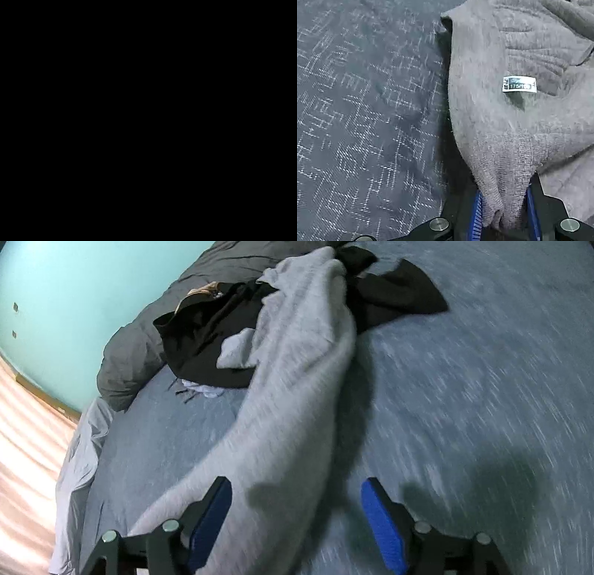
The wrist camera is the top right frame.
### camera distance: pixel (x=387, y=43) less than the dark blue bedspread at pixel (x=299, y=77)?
No

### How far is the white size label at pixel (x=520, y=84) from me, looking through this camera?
14.5 cm

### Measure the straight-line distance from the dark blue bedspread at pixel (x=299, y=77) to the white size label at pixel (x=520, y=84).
16.5 cm

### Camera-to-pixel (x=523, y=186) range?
9.9 cm

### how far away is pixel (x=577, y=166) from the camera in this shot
13.5 cm

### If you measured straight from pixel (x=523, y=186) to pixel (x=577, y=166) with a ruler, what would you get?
5.9 cm

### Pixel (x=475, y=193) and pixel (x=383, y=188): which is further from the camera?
Pixel (x=383, y=188)

